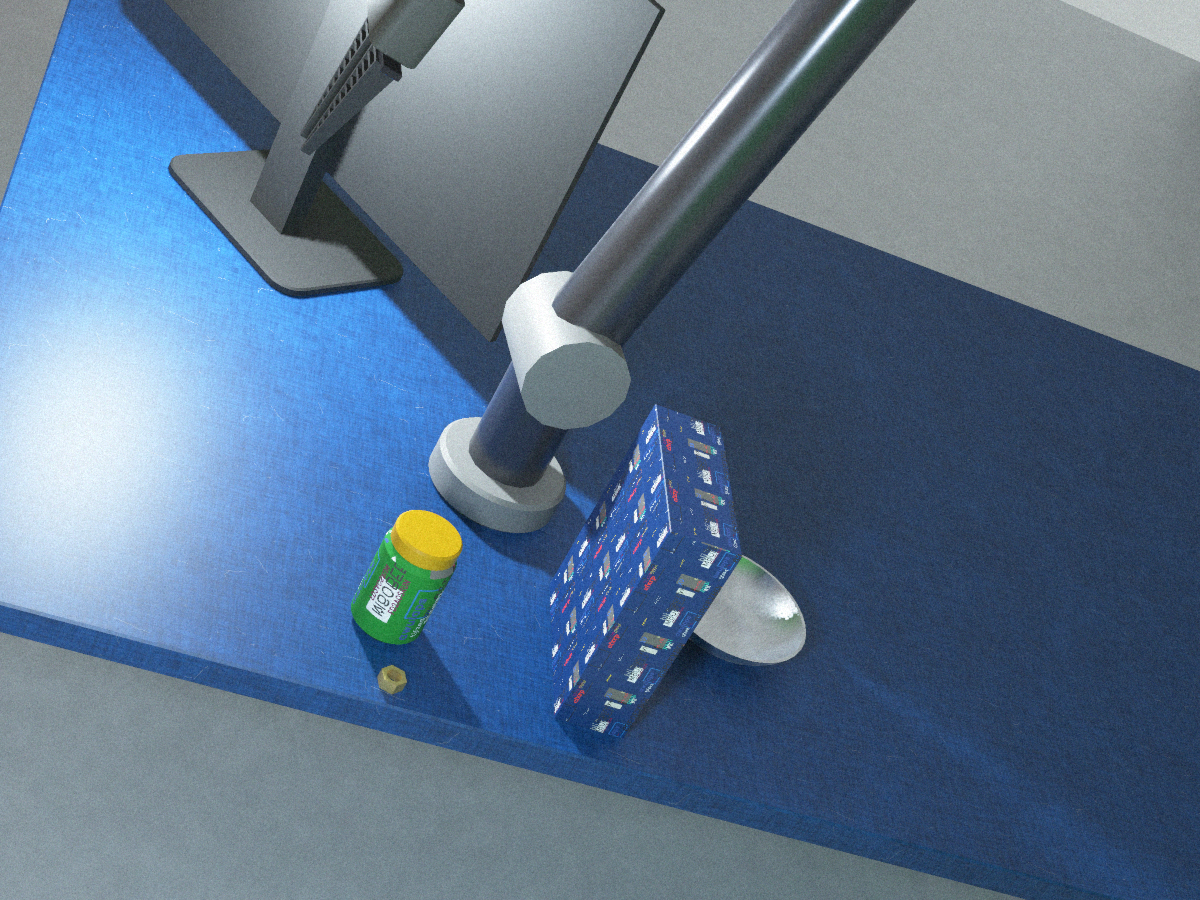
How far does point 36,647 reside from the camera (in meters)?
2.190

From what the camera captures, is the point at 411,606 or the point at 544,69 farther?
the point at 544,69

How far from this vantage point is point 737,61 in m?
4.562

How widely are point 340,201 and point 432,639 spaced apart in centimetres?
62.1

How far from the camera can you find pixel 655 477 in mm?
1493

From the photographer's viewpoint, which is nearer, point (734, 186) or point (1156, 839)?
point (734, 186)

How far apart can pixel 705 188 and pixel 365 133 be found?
1.439 ft

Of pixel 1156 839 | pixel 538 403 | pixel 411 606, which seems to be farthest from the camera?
pixel 1156 839

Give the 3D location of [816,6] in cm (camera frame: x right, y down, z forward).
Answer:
(16.6, -33.9, 145.7)

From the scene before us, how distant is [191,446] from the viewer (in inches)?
62.81

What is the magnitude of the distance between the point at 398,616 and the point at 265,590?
108 mm

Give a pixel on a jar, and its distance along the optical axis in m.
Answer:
(407, 577), 1.468 m

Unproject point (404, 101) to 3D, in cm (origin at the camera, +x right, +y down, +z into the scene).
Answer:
(-18.3, -32.6, 178.1)

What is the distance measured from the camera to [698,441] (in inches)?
60.50

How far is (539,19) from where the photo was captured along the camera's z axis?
165.5 centimetres

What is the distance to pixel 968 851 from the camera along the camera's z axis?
5.375ft

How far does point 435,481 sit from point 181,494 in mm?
245

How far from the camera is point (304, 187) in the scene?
1861 mm

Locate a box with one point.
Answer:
(642, 572)
